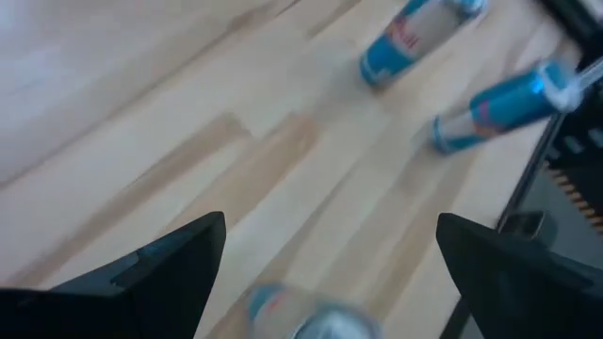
* **hand lateral shift for the blue-and-silver can at (541, 92):** right 18.9 cm
* **end effector approach distance the blue-and-silver can at (541, 92):** 16.7 cm
